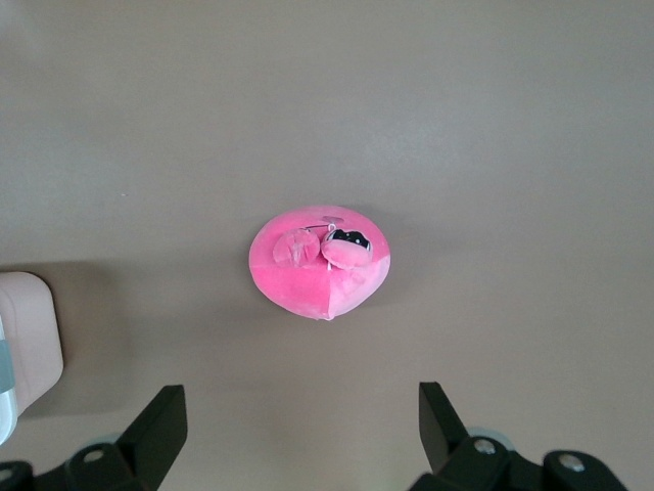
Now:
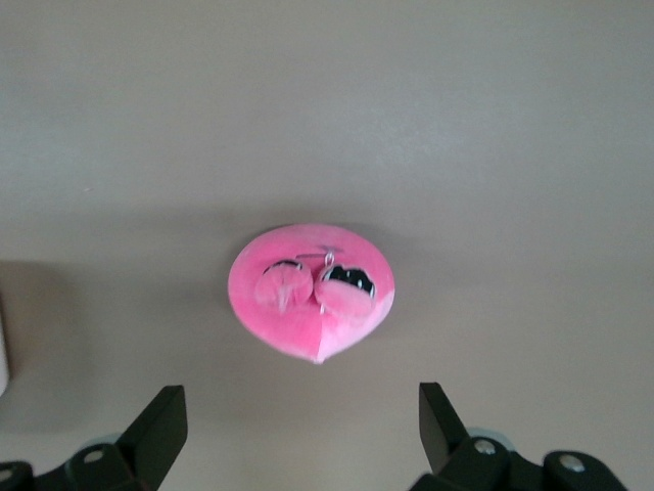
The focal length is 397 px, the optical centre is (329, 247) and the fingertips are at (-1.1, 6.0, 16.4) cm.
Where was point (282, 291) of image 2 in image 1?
[295, 247]
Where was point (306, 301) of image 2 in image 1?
[315, 258]
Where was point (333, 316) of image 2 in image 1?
[338, 271]
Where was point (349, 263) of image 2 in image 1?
[349, 228]
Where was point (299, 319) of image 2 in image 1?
[311, 276]
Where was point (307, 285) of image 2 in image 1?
[314, 244]
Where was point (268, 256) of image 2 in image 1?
[281, 230]
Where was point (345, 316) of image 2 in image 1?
[348, 267]
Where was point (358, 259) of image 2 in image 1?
[355, 227]
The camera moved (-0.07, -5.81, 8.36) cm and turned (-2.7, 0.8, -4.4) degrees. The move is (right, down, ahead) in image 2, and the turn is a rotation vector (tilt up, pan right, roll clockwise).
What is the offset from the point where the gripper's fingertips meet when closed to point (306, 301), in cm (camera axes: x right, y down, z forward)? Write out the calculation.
Match in image 1: (315, 258)
Lens distortion: small
With the camera's turn undone = (315, 258) rotated by (2.7, -0.8, 4.4) degrees = (309, 238)
Parallax in y = 238 − 301 = -63 px
Pixels from centre = 238 − 247 = -9 px
Depth = (focal length × move down − pixels from centre × move ahead) ÷ parallax = (397 × (-5.81) − (-9) × 8.36) ÷ (-63) = (-2306.57 − (-75.24)) ÷ (-63) = -2231.33 ÷ (-63) = 35.4 cm
Right of the camera = (x − centre x) × depth ÷ focal length = (306 − 329) × 35.4 ÷ 397 = -2.1 cm
Down from the camera = (y − centre y) × depth ÷ focal length = (301 − 247) × 35.4 ÷ 397 = 4.8 cm
Offset = (right, down, depth) − fingertips = (-2.1, 4.8, 35.4) − (-1.1, 6.0, 16.4) = (-1.0, -1.2, 19.0) cm
If I closed now, would that point be between the fingertips? no
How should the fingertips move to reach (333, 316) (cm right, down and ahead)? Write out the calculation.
Match in image 1: (338, 271)
Lens distortion: small
With the camera's turn undone = (338, 271) rotated by (2.7, -0.8, 4.4) degrees = (331, 253)
Parallax in y = 253 − 316 = -63 px
Pixels from centre = 253 − 247 = 6 px
Depth = (focal length × move down − pixels from centre × move ahead) ÷ parallax = (397 × (-5.81) − 6 × 8.36) ÷ (-63) = (-2306.57 − 50.16) ÷ (-63) = -2356.73 ÷ (-63) = 37.4 cm
Right of the camera = (x − centre x) × depth ÷ focal length = (333 − 329) × 37.4 ÷ 397 = 0.4 cm
Down from the camera = (y − centre y) × depth ÷ focal length = (316 − 247) × 37.4 ÷ 397 = 6.5 cm
Offset = (right, down, depth) − fingertips = (0.4, 6.5, 37.4) − (-1.1, 6.0, 16.4) = (1.5, 0.5, 21.0) cm
If I closed now, would that point be between the fingertips? no
